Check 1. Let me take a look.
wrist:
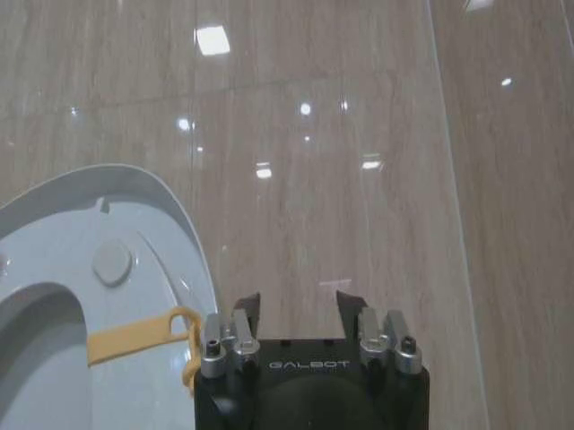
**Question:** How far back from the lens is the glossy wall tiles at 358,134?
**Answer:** The depth is 535 millimetres.

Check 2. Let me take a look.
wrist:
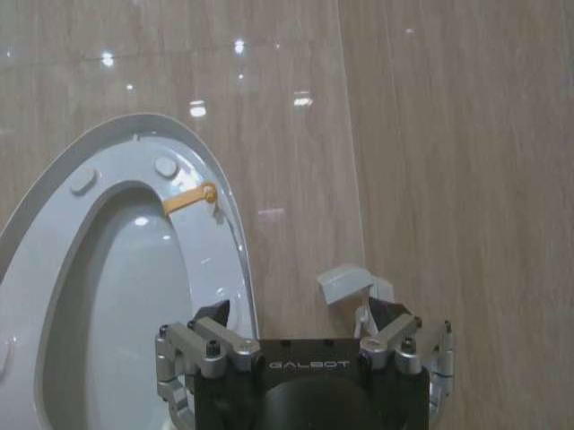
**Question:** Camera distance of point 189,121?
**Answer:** Roughly 753 millimetres from the viewpoint.

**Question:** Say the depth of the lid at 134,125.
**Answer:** About 525 millimetres from the camera.

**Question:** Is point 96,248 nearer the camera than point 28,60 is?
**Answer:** yes

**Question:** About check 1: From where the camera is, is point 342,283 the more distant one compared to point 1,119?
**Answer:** no

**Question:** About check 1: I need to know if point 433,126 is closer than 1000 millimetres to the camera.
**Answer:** yes

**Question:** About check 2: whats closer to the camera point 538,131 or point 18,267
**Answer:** Point 538,131 is closest.

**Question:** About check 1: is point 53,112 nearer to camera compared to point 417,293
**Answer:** no

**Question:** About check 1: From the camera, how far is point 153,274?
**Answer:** 233 millimetres or so.

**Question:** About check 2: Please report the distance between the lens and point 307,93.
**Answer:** It's about 791 millimetres away.

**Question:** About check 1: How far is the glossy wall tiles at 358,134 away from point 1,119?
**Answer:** Best guess: 748 millimetres.

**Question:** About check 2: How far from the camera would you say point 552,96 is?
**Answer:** It's roughly 275 millimetres from the lens.

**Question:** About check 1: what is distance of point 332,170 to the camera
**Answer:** 525 millimetres or so.

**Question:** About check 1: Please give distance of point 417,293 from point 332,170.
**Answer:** I'd say 208 millimetres.

